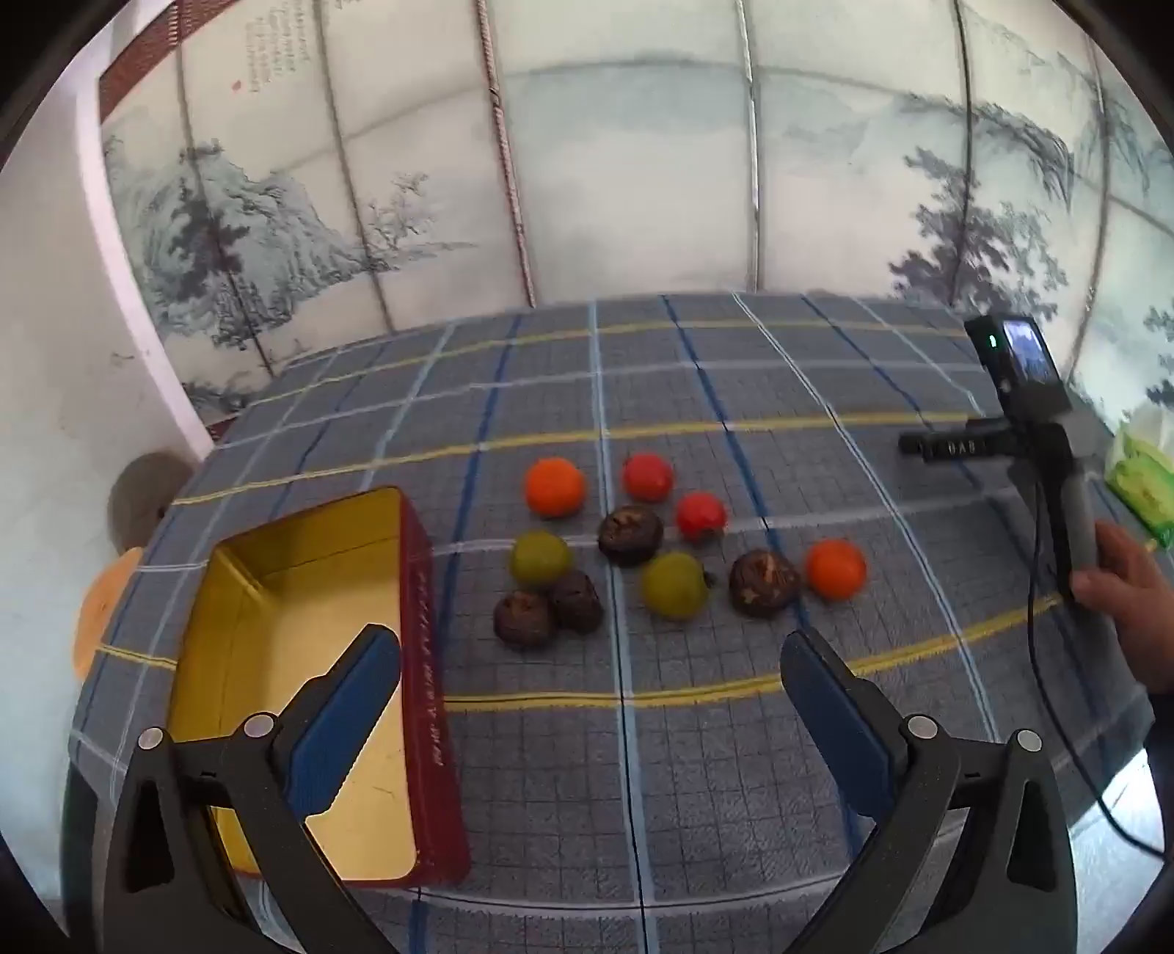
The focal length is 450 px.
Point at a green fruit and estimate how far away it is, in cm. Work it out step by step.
Pixel: (540, 558)
Edges: (515, 579), (560, 538)
Size in the image = √((560 − 515)² + (579 − 538)²) = 61 px
Physical size ≈ 3.5 cm
Depth = focal length × physical size ÷ size in the image = 450 × 3.5 ÷ 61 = 25.8 cm
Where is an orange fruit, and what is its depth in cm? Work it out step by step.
Pixel: (556, 485)
Edges: (524, 488), (585, 488)
Size in the image = 585 − 524 = 61 px
Physical size ≈ 4.0 cm
Depth = focal length × physical size ÷ size in the image = 450 × 4.0 ÷ 61 = 29.5 cm
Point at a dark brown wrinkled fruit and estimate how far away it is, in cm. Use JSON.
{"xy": [764, 581], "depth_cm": 22.6}
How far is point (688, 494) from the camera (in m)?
0.30
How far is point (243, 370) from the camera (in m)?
1.15
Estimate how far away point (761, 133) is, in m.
0.62
